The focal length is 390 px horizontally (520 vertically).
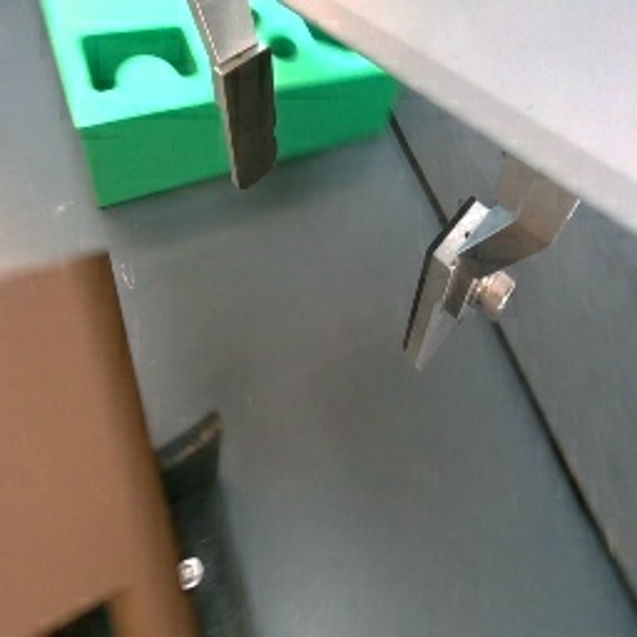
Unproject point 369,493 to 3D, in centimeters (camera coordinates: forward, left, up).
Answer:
(21.7, -3.3, -7.4)

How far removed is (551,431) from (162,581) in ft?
0.798

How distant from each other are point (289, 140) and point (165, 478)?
0.204 metres

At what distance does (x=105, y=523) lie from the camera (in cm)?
11.3

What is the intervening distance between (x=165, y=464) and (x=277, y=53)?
0.231m

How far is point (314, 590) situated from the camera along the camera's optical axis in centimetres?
19.3

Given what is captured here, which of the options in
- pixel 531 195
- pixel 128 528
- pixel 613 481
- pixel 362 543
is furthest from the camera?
pixel 613 481

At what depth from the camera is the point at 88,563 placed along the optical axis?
4.42 inches

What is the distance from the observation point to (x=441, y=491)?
228 mm

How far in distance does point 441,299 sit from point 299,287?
147 millimetres

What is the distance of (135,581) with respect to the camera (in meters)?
0.119

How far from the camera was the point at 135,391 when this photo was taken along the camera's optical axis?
0.121 m

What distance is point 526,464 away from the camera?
0.248m

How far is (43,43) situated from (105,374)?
10.81 inches

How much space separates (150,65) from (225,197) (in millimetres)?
74

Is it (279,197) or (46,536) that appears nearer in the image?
(46,536)

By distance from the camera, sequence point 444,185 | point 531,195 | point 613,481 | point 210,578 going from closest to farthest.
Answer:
point 531,195
point 210,578
point 613,481
point 444,185

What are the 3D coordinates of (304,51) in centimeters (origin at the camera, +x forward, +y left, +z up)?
(27.0, 0.4, 14.0)

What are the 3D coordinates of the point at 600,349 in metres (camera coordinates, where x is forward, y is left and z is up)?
(0.242, -0.183, -0.015)

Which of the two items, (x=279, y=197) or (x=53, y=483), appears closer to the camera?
(x=53, y=483)

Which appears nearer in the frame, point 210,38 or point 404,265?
point 210,38

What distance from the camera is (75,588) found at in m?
0.111

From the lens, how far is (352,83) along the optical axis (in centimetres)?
27.8
